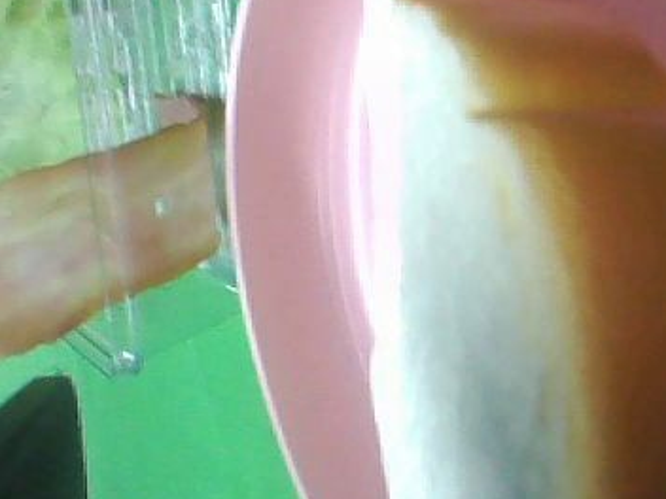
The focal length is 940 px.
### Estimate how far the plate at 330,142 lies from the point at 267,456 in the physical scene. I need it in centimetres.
About 14.6 centimetres apart.

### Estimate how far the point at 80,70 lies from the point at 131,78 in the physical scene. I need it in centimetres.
About 1.5 centimetres apart.

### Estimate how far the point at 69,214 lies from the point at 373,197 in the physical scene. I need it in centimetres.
About 7.8 centimetres apart.

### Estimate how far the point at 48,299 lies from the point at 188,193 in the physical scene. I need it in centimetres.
About 5.5 centimetres apart.

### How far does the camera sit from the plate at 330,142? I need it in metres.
The depth is 0.221 metres.

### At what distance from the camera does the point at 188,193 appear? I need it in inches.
Somewhere near 10.7 inches.

